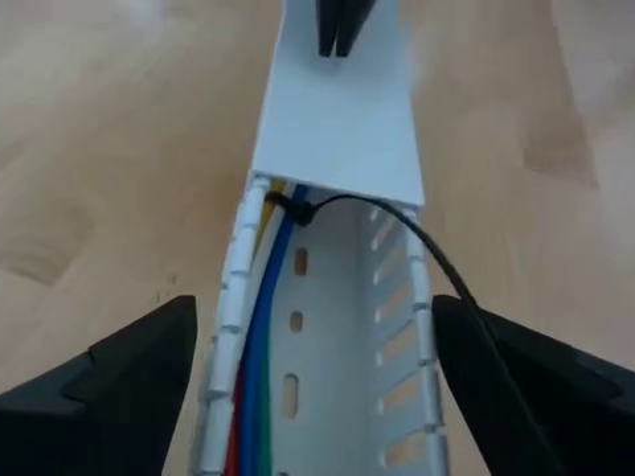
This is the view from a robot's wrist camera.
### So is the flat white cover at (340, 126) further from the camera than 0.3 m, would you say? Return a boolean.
False

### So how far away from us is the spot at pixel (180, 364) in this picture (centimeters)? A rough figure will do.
9 cm.

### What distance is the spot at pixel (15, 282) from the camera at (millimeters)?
131 mm.

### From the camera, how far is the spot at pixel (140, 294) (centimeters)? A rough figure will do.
14 cm.

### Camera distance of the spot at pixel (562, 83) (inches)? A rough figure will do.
12 in.

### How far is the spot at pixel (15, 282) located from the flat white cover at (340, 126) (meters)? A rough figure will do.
0.12 m.

